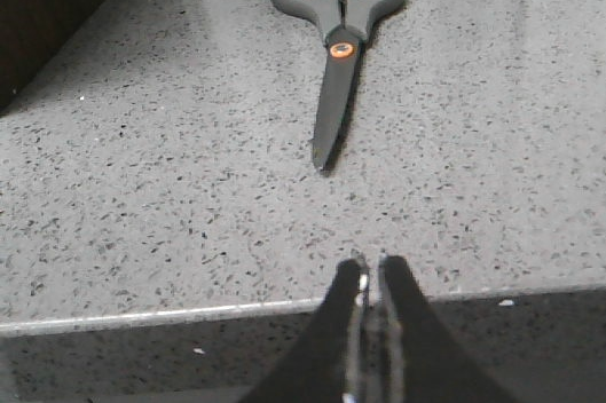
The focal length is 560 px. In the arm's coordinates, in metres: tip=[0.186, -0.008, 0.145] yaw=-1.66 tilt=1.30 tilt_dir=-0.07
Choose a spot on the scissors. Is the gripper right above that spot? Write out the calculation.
Scissors: at (338, 33)
Spot straight below the gripper: (391, 395)
Error right in the image ≈ -0.014 m
Error up in the image ≈ 0.184 m
Image right, in the arm's axes = (cos(yaw), sin(yaw)) = (cos(-1.66), sin(-1.66)) = (-0.089, -0.996)
Image up, in the arm's axes = (-sin(yaw), cos(yaw)) = (0.996, -0.089)
Move = error right · image right + error up · image up = -0.014 · (-0.089, -0.996) + 0.184 · (0.996, -0.089) = (0.185, -0.002) m
New position = tip + move = (0.186, -0.008) + (0.185, -0.002) = (0.371, -0.010) m
Distance to move = √(0.185² + (-0.002)²) = 0.185 m
Lined up (within 0.02 m)? 0.185 ≥ 0.02, so no
